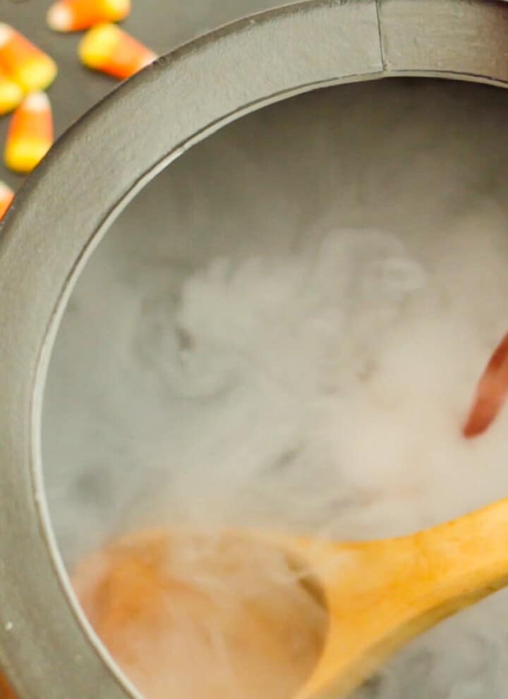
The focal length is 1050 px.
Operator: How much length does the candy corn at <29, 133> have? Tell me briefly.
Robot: Measured end to end, the candy corn at <29, 133> is approximately 21 millimetres.
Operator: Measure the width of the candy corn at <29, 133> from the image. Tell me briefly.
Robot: The real width of the candy corn at <29, 133> is roughly 11 millimetres.
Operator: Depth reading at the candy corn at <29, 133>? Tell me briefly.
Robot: The depth of the candy corn at <29, 133> is 267 millimetres.
